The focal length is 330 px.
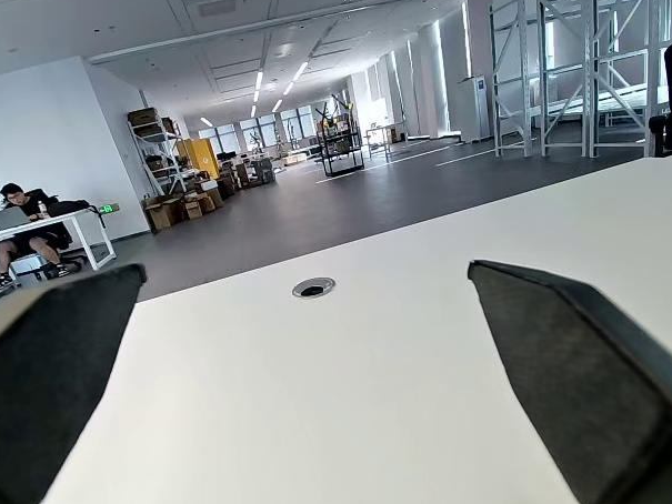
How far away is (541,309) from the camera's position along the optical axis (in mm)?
66

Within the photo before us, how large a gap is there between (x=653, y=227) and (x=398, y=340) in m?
0.360

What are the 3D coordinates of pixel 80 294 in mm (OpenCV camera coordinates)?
(-54, 9, 70)

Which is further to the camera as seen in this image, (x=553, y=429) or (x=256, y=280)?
(x=256, y=280)

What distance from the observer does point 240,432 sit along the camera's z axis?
0.232 meters

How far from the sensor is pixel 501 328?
0.268 ft

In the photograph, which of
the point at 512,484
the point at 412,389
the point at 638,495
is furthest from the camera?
the point at 412,389

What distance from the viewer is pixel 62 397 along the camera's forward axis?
6.3 cm

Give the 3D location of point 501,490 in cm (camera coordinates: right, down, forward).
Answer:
(8.2, 11.9, 16.4)

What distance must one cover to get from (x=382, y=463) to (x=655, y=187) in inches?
24.80

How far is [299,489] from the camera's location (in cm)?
18.5

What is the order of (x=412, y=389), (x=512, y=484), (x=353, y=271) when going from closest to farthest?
(x=512, y=484)
(x=412, y=389)
(x=353, y=271)

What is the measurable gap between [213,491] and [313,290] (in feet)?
0.870

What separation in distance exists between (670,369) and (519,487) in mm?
164

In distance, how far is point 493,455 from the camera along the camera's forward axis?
0.181m

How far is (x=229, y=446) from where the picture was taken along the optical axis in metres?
0.222

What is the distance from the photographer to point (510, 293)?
77mm

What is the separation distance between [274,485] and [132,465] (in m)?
0.109

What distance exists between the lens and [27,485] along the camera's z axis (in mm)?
50

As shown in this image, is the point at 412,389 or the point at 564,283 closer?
the point at 564,283

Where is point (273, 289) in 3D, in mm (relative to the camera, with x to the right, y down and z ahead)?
(-88, 52, 469)

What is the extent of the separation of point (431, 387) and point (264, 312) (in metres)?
0.229

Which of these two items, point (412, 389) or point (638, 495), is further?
point (412, 389)
